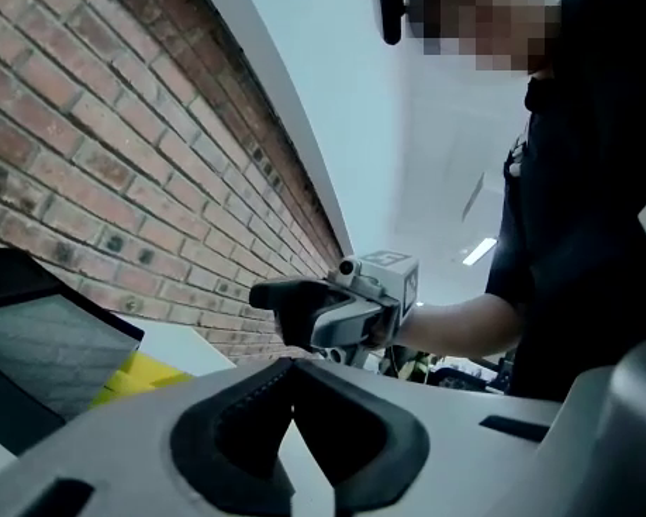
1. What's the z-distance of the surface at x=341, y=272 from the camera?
27.1 centimetres
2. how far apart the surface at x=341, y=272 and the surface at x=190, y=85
51.3 centimetres
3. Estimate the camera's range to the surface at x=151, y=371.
22.8 centimetres
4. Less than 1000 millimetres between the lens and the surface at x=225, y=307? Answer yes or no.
Yes
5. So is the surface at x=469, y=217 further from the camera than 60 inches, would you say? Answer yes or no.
Yes
